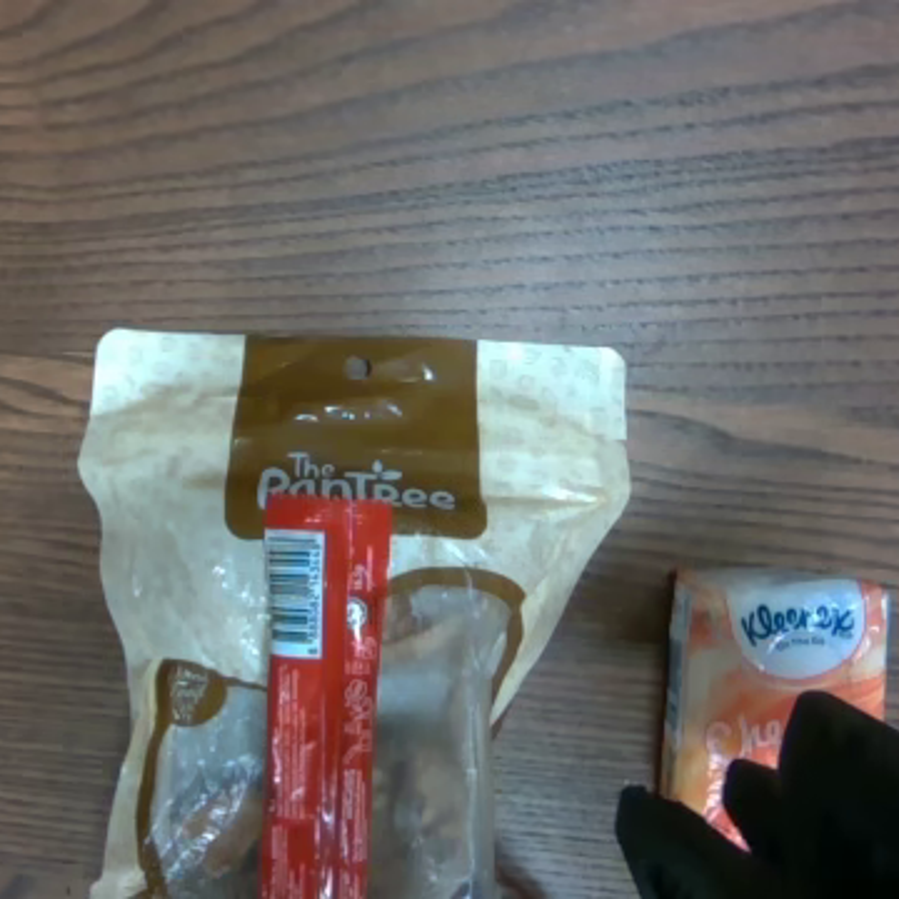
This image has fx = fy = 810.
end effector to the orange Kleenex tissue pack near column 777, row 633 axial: 10.3 cm.
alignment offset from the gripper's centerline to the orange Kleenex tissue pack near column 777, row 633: 11.7 cm to the right and 6.7 cm down.
